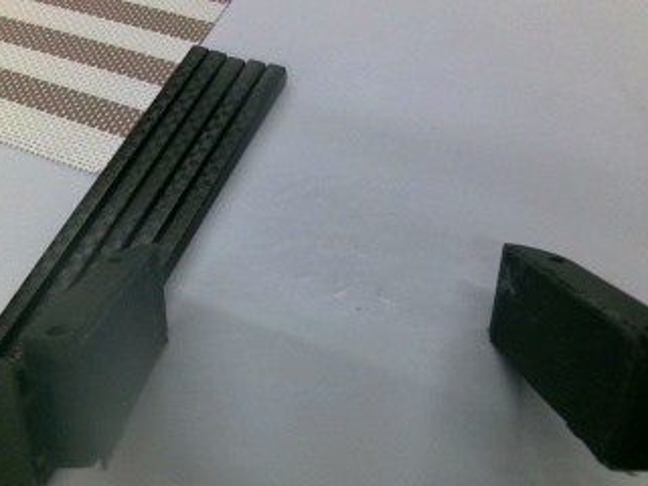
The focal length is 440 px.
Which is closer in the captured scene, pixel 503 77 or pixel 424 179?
pixel 424 179

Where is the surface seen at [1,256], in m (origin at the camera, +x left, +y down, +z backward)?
(0.083, 0.003, -0.106)

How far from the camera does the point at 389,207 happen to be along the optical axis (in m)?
0.119

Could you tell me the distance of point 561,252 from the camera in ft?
0.382

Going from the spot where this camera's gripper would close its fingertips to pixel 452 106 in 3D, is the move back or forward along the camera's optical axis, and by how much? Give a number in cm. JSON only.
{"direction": "forward", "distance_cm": 2.5}

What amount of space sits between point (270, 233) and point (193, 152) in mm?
32

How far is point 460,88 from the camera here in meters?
0.142

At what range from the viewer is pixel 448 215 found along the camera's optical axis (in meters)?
0.119

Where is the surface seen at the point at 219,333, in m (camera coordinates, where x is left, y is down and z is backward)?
(0.024, 0.021, -0.101)

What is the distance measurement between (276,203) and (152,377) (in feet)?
0.174

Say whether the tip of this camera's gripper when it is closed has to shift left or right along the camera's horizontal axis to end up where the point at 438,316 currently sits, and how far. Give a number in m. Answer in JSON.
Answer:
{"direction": "right", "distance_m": 0.027}

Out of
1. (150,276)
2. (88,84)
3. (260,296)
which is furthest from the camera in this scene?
(88,84)

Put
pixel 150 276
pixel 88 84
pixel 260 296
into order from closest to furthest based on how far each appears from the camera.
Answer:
pixel 150 276
pixel 260 296
pixel 88 84

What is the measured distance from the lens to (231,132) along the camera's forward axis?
0.123 metres

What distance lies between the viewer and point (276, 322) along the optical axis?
103 mm

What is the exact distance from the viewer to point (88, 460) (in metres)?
0.058

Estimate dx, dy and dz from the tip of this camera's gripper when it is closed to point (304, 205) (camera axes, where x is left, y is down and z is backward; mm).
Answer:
(5, -16, -6)

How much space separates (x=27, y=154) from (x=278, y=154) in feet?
0.241

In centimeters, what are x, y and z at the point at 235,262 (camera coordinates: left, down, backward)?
(2.2, 0.5, -10.9)

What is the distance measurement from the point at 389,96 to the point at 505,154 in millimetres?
38

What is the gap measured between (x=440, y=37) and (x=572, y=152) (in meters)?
0.058

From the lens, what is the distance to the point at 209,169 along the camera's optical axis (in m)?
0.117

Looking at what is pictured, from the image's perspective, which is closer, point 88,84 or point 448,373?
point 448,373

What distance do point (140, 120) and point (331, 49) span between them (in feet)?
0.220

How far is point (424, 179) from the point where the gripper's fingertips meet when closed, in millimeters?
39

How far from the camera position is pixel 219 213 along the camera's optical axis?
115 millimetres
